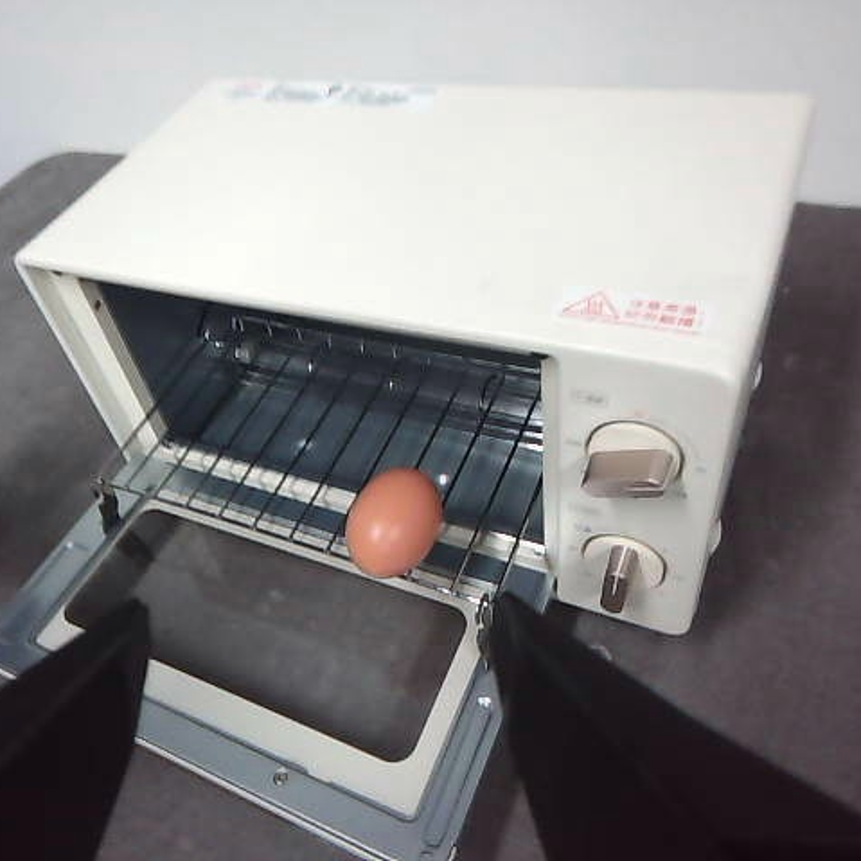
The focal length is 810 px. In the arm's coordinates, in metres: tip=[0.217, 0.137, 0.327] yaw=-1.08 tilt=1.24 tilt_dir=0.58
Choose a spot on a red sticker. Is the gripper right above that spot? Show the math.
Red sticker: at (628, 313)
Going straight down, the gripper lands: below the picture
Error right in the picture ~ 0.098 m
Error up in the picture ~ 0.192 m
Picture right, in the arm's axes = (cos(yaw), sin(yaw)) = (cos(-1.08), sin(-1.08)) = (0.471, -0.882)
Picture up, in the arm's axes = (-sin(yaw), cos(yaw)) = (0.882, 0.471)
Move = error right * picture right + error up * picture up = 0.098 * (0.471, -0.882) + 0.192 * (0.882, 0.471) = (0.216, 0.004) m
New position = tip + move = (0.217, 0.137) + (0.216, 0.004) = (0.433, 0.141) m
Distance to move = sqrt(0.216**2 + 0.004**2) = 0.216 m
Lined up (within 0.02 m)? 0.216 >= 0.02, so no
